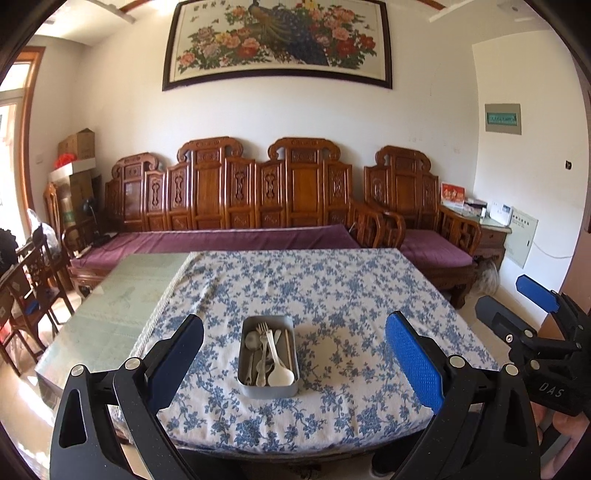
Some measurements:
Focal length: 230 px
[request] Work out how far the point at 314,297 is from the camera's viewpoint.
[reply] I'd say 71.6 centimeters.
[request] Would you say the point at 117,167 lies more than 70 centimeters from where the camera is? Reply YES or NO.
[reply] YES
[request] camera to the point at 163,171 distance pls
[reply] Close to 149.9 centimeters.
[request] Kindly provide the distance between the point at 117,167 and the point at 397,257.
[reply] Close to 219.6 centimeters.
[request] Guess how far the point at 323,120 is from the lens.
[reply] Close to 147.3 centimeters.
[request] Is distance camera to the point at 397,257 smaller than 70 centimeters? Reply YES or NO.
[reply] NO
